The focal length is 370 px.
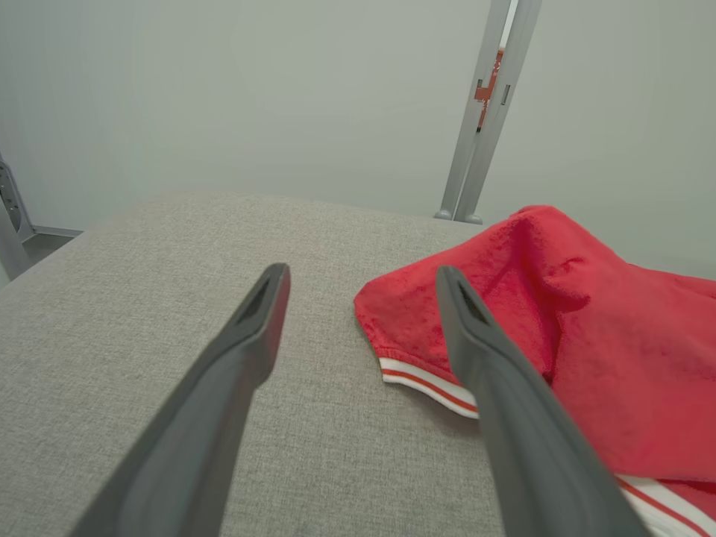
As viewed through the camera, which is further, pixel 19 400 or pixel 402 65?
pixel 402 65

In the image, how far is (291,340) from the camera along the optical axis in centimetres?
25.7

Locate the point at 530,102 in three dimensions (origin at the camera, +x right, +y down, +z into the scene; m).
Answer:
(0.319, -0.307, 0.663)

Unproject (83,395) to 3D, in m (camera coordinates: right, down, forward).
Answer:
(-0.163, 0.076, 0.211)

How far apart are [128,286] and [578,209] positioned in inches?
32.39

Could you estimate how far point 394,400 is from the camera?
0.748 ft

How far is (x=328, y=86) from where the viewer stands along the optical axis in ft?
2.19

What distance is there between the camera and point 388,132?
2.329 feet

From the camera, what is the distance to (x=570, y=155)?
0.71m

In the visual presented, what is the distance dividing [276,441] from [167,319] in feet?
0.42

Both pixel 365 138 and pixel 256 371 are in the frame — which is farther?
pixel 365 138

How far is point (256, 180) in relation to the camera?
77.8cm

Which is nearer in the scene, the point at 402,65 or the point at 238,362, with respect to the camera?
the point at 238,362

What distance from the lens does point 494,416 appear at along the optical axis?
0.232 feet

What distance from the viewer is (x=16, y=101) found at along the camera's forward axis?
2.285 feet

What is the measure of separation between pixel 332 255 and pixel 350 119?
0.45 metres

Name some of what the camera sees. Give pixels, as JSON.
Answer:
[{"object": "garment", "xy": [620, 328]}]

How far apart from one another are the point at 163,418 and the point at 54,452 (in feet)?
0.62
